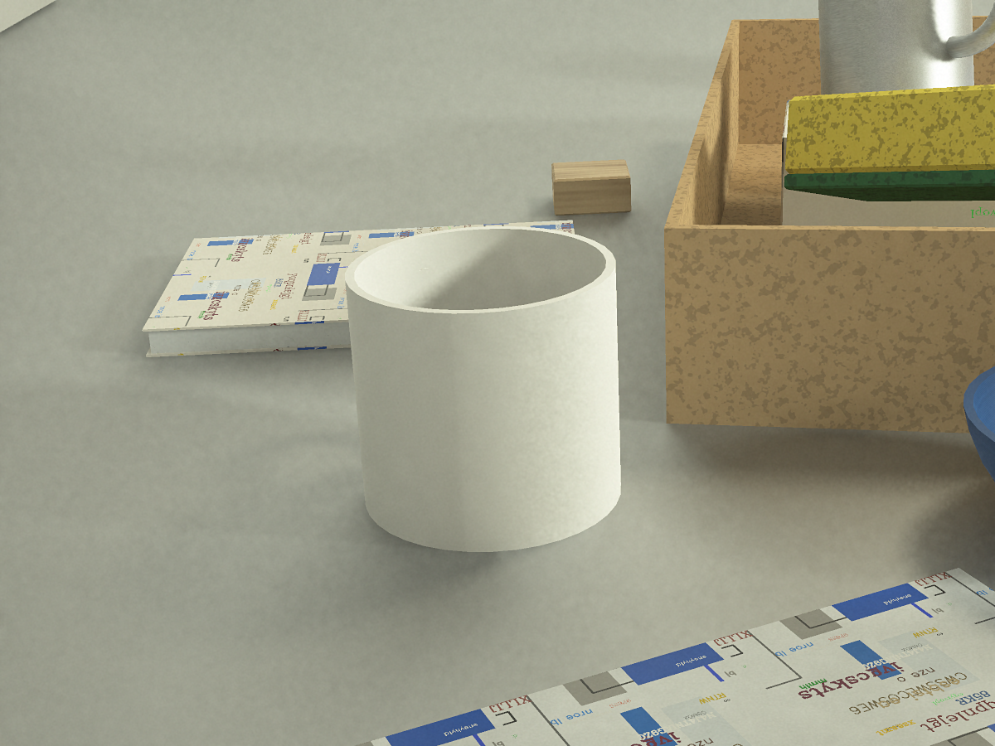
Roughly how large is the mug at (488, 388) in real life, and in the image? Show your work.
Real span ≈ 8.4 cm
Opposite edges: (355, 392), (618, 386)
Span in the image = √((618 - 355)² + (392 - 386)²) = 263 px
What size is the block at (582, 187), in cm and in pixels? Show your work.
Real span ≈ 4.0 cm
Opposite edges: (552, 189), (630, 185)
Span in the image = √((630 - 552)² + (189 - 185)²) = 78 px
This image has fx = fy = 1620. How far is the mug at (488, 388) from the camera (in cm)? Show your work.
Distance from the camera = focal length · real span / span in the image = 1620 · 8.4 / 263 = 51.7 cm
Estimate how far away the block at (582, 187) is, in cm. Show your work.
Distance from the camera = focal length · real span / span in the image = 1620 · 4.0 / 78 = 83.1 cm
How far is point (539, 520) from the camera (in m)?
0.510
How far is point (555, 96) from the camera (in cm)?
110.6
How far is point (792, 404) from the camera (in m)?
0.583
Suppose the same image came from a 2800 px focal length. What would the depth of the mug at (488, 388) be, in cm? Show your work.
Distance from the camera = focal length · real span / span in the image = 2800 · 8.4 / 263 = 89.4 cm
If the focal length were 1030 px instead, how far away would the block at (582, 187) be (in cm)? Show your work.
Distance from the camera = focal length · real span / span in the image = 1030 · 4.0 / 78 = 52.8 cm
